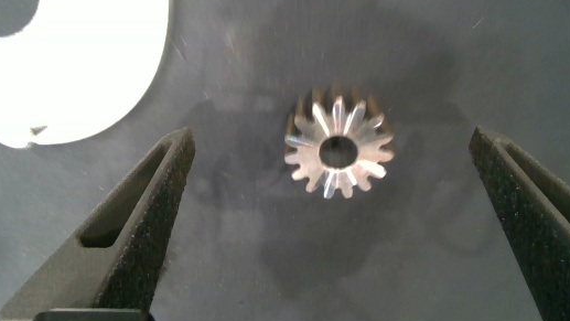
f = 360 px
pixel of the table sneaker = Not in view.
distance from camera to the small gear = 144 millimetres.
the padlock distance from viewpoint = Not in view.
